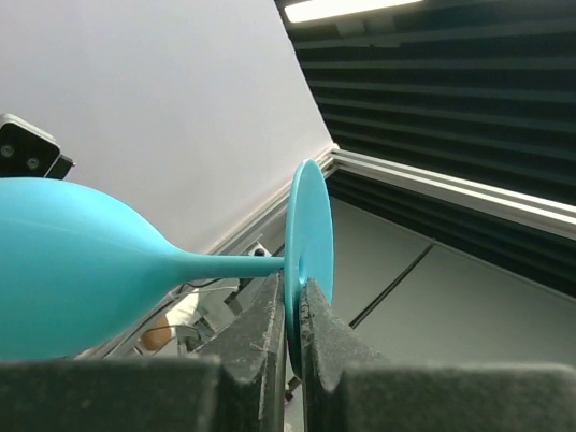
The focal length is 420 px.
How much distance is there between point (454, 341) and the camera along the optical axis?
2666 mm

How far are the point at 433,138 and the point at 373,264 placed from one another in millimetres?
1202

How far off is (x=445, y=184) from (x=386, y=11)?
177.5 cm

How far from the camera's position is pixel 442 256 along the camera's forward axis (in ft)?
10.38

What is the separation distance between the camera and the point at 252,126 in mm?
845

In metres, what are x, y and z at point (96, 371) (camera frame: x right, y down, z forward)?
(-0.015, 0.012, 0.033)

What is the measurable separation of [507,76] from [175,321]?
5.929ft

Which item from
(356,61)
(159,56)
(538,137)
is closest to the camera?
(159,56)

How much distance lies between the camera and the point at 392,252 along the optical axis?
3342mm

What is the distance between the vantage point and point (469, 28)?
1882 millimetres

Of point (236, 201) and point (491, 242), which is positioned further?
point (491, 242)

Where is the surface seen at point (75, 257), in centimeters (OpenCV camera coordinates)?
(-6.5, 1.3, 13.0)

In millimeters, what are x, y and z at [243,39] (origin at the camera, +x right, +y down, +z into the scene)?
(-81, -322, 777)

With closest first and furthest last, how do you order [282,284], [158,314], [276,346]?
1. [276,346]
2. [282,284]
3. [158,314]

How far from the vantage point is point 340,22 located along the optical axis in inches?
97.83

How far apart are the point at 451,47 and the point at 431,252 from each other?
1.66 metres

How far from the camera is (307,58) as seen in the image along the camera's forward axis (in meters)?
2.95

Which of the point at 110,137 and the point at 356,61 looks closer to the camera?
the point at 110,137

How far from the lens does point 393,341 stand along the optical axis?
2.84 metres

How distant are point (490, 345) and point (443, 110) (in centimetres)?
146.9

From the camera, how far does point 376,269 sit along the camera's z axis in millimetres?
3291

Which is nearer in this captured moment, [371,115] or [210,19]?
[210,19]

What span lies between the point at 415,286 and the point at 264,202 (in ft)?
7.97
